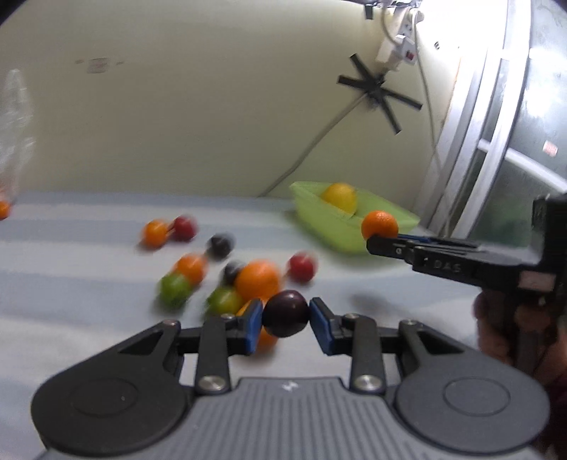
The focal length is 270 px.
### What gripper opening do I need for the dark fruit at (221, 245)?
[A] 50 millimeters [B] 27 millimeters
B

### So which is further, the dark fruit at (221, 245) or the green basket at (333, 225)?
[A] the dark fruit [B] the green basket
B

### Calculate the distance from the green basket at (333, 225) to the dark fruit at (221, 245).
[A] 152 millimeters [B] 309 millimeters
A

